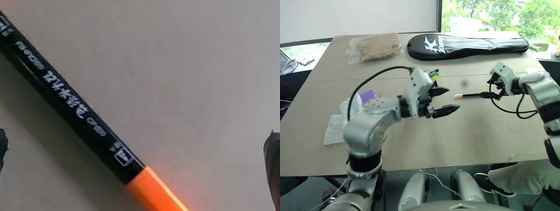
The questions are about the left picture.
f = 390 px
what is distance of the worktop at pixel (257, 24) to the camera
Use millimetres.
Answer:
Close to 178 millimetres.
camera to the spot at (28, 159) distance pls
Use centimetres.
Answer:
Around 13.9 centimetres.
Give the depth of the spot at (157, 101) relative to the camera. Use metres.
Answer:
Depth: 0.156 metres.
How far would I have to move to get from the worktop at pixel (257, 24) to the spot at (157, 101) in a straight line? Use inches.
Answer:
Somewhere around 2.4 inches.
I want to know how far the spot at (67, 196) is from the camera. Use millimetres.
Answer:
Approximately 138 millimetres.
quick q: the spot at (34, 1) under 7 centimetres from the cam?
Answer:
nope
